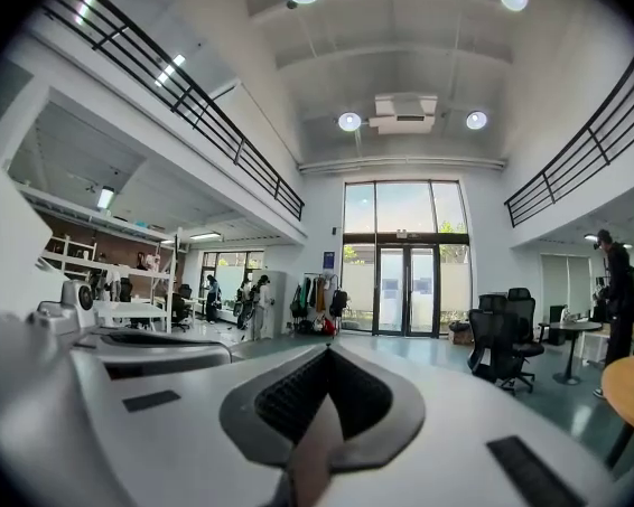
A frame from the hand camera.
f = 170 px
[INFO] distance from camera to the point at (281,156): 425 centimeters
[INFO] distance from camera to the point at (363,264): 458 centimeters
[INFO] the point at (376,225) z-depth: 466 centimeters
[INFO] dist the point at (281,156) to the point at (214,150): 257 centimeters
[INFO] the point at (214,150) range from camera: 203 centimeters
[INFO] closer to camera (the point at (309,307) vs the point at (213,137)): the point at (213,137)
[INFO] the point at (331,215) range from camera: 489 centimeters
